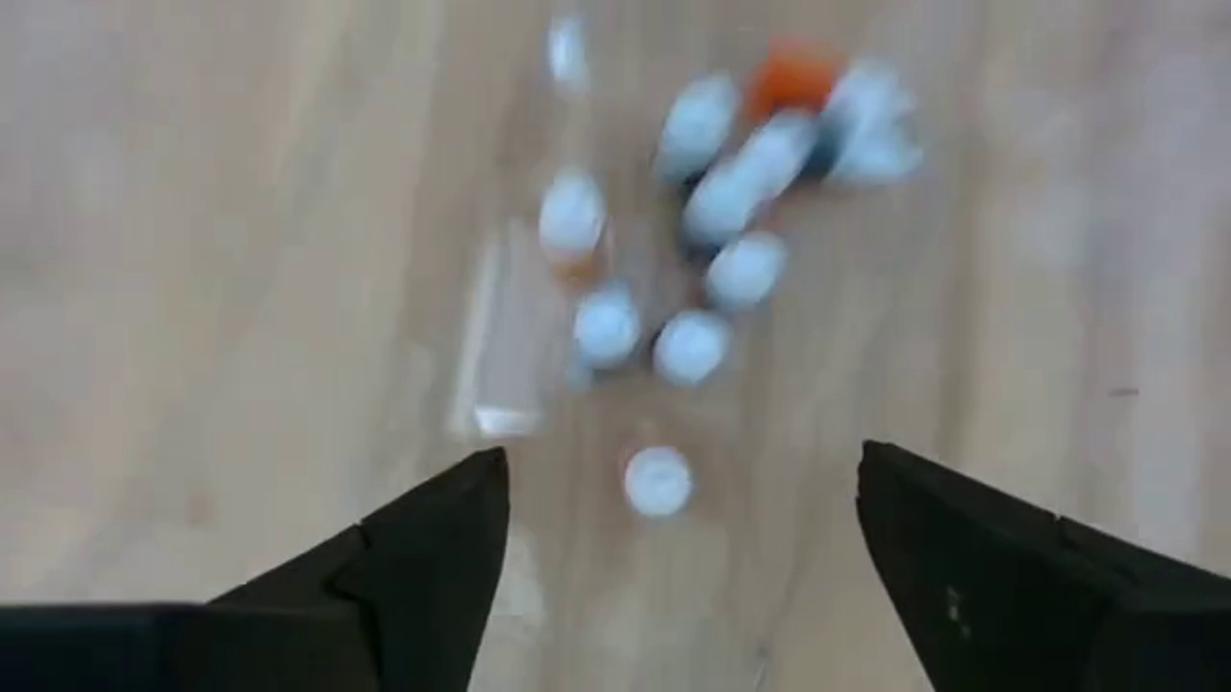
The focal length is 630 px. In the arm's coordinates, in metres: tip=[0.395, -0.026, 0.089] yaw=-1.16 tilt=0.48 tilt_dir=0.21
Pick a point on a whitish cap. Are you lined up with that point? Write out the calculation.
Whitish cap: pixel (656, 473)
Going straight down, the gripper lands at: (624, 447)
Error right in the image ≈ 0.005 m
Error up in the image ≈ -0.006 m
Image right, in the arm's axes = (cos(yaw), sin(yaw)) = (cos(-1.16), sin(-1.16)) = (0.399, -0.917)
Image up, in the arm's axes = (-sin(yaw), cos(yaw)) = (0.917, 0.399)
Move = error right * image right + error up * image up = 0.005 * (0.399, -0.917) + (-0.006) * (0.917, 0.399) = (-0.004, -0.007) m
New position = tip + move = (0.395, -0.026) + (-0.004, -0.007) = (0.391, -0.033) m
Distance to move = sqrt((-0.004)^2 + (-0.007)^2) = 0.008 m
Lined up (within 0.02 m)? 0.008 < 0.02, so yes
